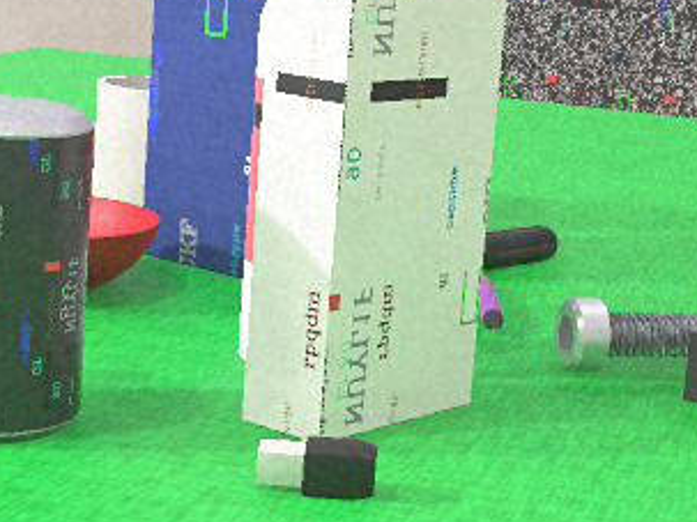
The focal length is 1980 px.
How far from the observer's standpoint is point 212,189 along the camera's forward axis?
0.961m

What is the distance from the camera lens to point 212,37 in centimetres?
95.0

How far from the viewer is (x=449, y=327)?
74.5 cm

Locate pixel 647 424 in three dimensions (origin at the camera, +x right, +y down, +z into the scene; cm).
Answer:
(11.5, 6.3, 75.7)

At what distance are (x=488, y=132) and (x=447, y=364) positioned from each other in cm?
8.9

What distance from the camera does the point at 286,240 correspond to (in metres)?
0.697

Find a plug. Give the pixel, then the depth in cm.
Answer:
(320,467), 63.8 cm

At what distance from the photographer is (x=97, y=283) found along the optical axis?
2.916 feet

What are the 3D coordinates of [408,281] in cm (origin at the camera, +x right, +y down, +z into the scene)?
(2.2, 0.8, 72.0)

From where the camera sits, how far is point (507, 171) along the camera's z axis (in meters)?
1.359

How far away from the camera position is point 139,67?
1793 mm

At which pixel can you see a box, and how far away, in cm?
[371,192], 69.4 cm

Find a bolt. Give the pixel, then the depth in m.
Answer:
(668, 332), 0.830 m

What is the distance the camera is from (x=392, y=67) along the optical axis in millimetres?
690

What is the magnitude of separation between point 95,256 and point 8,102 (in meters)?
0.178
